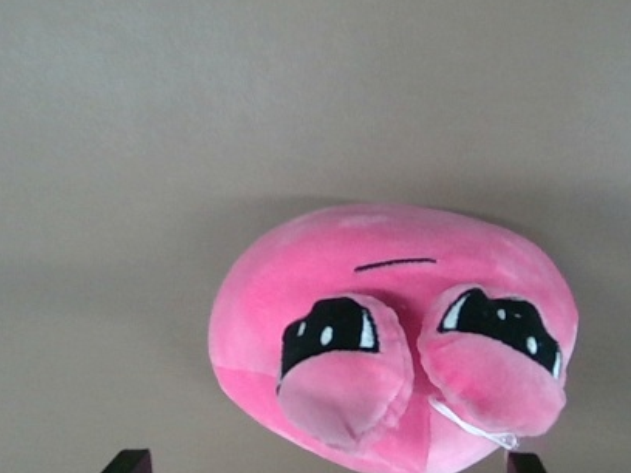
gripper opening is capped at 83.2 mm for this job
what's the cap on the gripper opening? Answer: the gripper opening is capped at 83.2 mm.
Estimate how far from the lens the surface at (603, 447) is. Answer: 386 mm from the camera.
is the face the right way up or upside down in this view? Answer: upside down
Along the camera's depth axis, how much farther is the surface at (350, 87) than the pink toy at (393, 345)? Answer: Roughly 154 mm.
Find the distance between the surface at (531, 159) and the camera. Answer: Depth: 360 mm.
The surface at (305, 398) is it farther from camera than the surface at (208, 201)? Answer: nope
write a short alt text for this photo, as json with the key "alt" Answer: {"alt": "a pink plush toy with big droopy eyes lying on a plain grey-brown surface"}
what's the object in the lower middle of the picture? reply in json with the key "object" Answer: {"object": "pink plush toy"}
